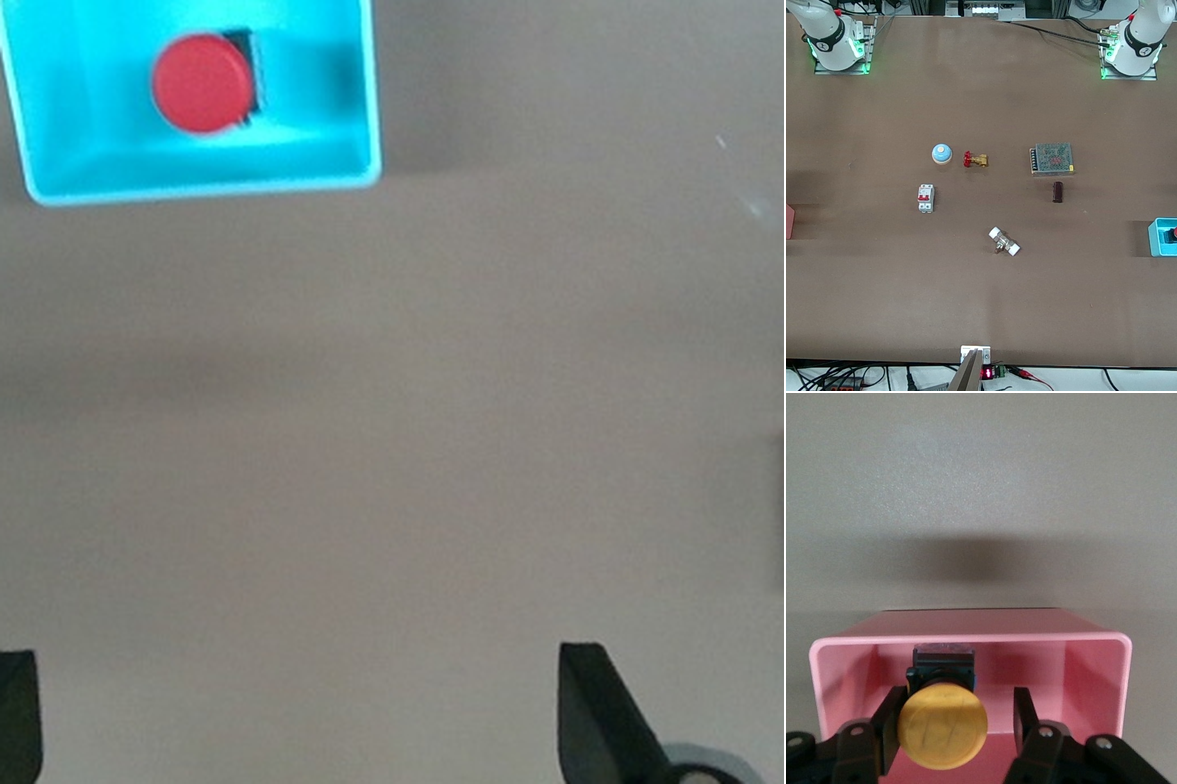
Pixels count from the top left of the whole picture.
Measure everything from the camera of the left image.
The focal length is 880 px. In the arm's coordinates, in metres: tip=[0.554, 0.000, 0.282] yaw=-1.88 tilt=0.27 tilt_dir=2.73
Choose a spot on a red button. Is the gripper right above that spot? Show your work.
Red button: at (201, 84)
Spot straight below the gripper: (352, 257)
Offset right in the image ≈ -0.052 m
Offset up in the image ≈ 0.090 m
Image right, in the arm's axes = (cos(yaw), sin(yaw)) = (cos(-1.88), sin(-1.88)) = (-0.304, -0.953)
Image up, in the arm's axes = (-sin(yaw), cos(yaw)) = (0.953, -0.304)
Move = offset right * image right + offset up * image up = -0.052 * (-0.304, -0.953) + 0.090 * (0.953, -0.304) = (0.102, 0.022) m
New position = tip + move = (0.554, 0.000) + (0.102, 0.022) = (0.656, 0.022) m
Distance to move = sqrt(0.102^2 + 0.022^2) = 0.104 m
Lined up (within 0.02 m)? 0.104 >= 0.02, so no
